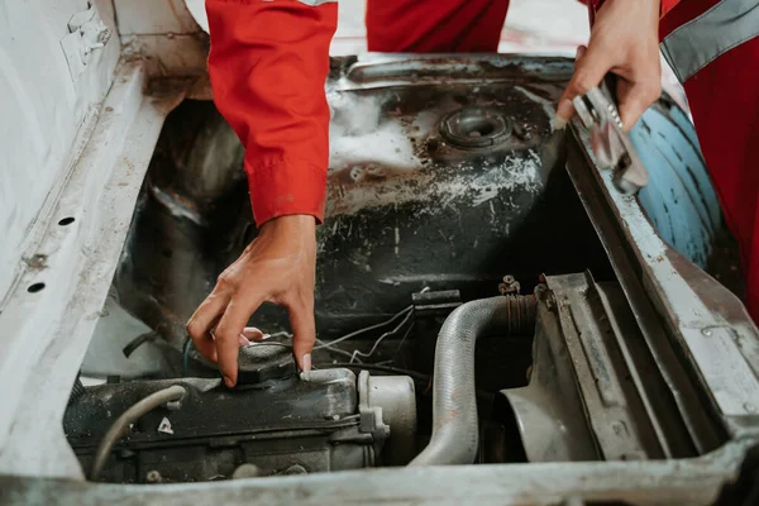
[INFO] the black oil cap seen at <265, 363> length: 6.5 centimetres
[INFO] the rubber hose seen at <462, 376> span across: 4.5 centimetres
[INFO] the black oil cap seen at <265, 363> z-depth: 110.0 centimetres
